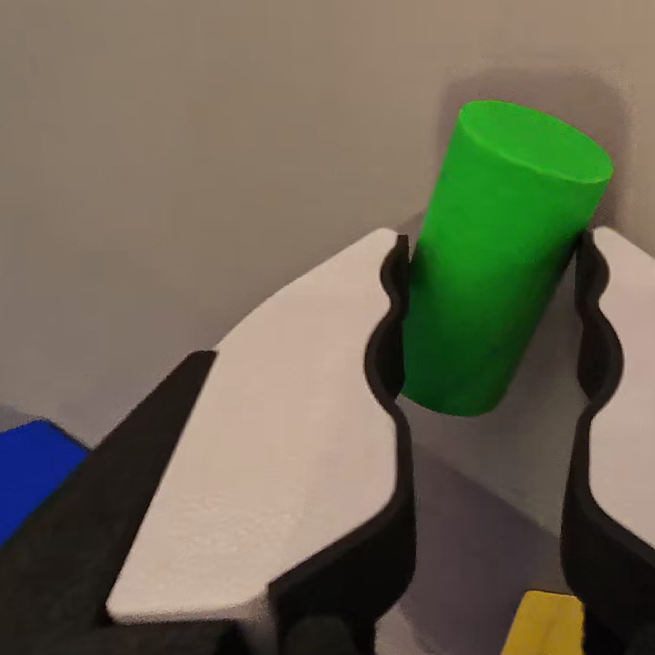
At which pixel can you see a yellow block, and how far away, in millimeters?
(543, 638), 181 millimeters

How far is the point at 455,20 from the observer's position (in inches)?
6.45

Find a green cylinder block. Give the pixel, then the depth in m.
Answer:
(500, 258), 0.118 m

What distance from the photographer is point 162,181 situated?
22.8 centimetres

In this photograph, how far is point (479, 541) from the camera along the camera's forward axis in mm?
206

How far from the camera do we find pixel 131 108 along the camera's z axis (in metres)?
0.226

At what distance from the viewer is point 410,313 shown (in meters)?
0.134

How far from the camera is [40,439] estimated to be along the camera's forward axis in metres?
0.277

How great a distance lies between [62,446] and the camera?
0.278 m
